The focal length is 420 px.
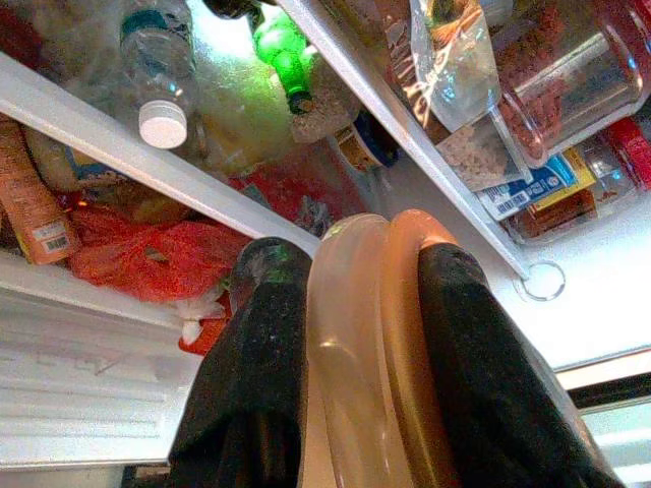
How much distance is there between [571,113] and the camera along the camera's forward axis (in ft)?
0.99

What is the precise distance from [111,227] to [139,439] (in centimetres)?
44.2

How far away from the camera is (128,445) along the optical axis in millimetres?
666

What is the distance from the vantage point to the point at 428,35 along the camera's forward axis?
0.710 ft

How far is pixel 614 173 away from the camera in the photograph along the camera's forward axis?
1.311ft

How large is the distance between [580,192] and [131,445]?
0.74 meters

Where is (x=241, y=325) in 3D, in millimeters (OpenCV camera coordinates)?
(-14, 13, 66)

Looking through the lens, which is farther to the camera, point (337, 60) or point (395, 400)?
point (337, 60)

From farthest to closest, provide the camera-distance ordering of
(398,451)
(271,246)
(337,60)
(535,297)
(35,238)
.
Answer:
(535,297) > (35,238) > (337,60) > (271,246) > (398,451)

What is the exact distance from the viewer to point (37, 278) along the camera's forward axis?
15.17 inches

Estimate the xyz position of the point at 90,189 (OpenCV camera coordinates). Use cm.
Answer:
(-23.6, -5.3, 40.7)

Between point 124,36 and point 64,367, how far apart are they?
19.79 inches

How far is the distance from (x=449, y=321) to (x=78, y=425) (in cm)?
73.3

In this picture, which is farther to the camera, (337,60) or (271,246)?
(337,60)

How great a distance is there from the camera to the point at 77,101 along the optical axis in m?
0.24

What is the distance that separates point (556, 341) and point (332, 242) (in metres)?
0.48

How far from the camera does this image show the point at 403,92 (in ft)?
0.81

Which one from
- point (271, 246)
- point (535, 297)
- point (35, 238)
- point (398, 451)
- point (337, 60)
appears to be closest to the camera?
point (398, 451)

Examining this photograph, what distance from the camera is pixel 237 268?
10.0cm

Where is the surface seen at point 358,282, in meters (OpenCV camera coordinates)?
(0.005, 0.007, 0.078)

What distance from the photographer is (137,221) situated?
1.402 ft

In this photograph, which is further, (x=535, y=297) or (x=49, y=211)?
(x=535, y=297)

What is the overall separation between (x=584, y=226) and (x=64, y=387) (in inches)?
29.30
